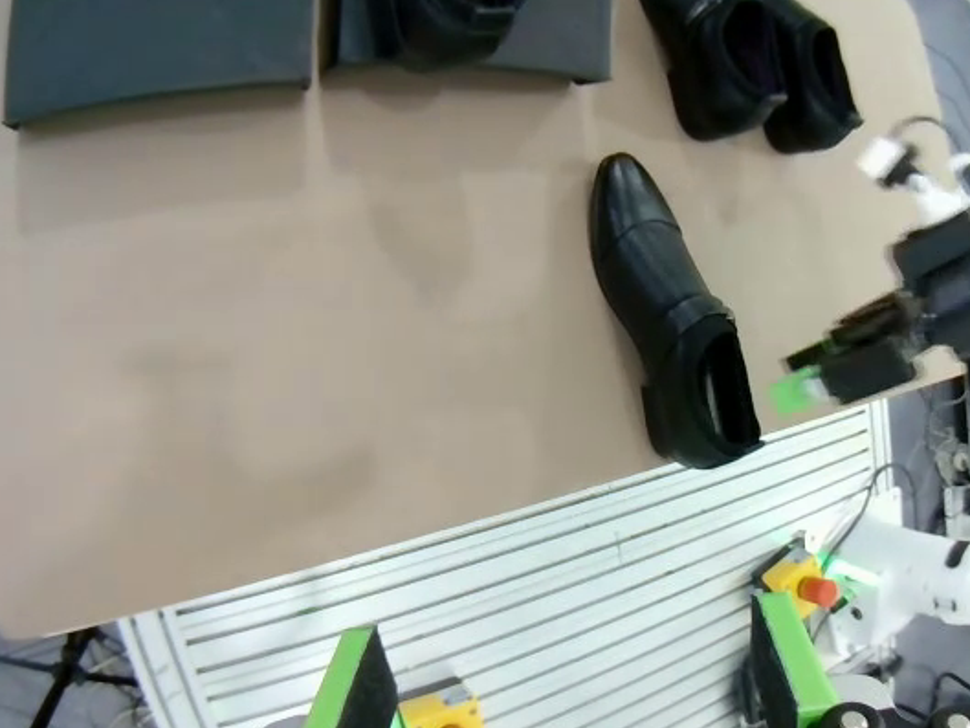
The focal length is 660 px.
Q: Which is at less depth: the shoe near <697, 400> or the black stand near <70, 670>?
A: the shoe
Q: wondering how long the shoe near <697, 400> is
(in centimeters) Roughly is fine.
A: 27 cm
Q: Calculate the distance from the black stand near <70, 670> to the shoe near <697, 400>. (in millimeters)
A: 934 mm
